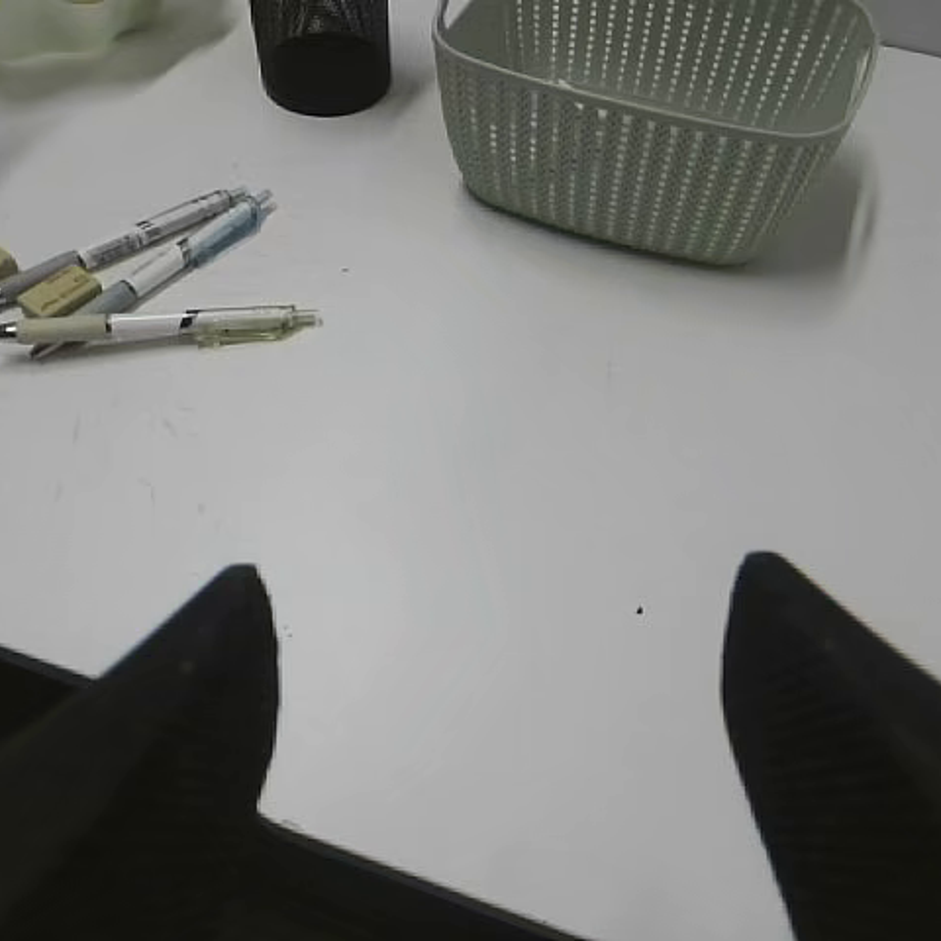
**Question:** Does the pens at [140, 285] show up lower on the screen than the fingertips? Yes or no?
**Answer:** No

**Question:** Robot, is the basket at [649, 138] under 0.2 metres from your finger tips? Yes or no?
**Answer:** No

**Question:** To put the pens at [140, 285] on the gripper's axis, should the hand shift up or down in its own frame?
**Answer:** down

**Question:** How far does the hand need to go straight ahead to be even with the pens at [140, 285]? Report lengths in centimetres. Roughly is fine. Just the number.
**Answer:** 35

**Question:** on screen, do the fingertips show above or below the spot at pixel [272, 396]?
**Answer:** Below

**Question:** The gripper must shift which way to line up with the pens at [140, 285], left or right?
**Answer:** left

